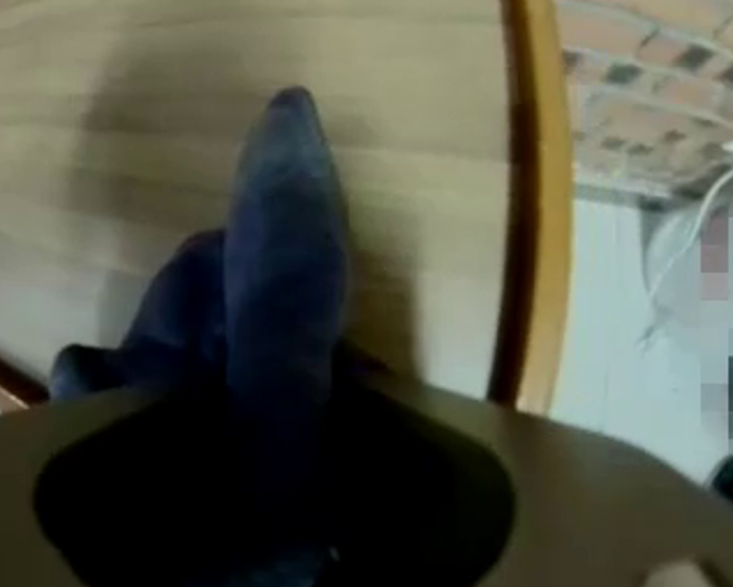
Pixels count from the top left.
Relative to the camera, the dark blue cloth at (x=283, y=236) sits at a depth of 8.7 cm.
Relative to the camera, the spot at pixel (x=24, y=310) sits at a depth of 11.8 cm.
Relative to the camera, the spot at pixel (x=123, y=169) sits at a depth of 11.7 cm.
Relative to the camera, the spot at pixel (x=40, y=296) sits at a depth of 11.8 cm.
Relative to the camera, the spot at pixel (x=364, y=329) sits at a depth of 11.9 cm.
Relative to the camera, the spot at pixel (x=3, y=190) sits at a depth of 11.6 cm.
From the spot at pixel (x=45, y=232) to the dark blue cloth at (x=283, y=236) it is 13.0 cm.
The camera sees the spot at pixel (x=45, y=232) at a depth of 11.7 cm.
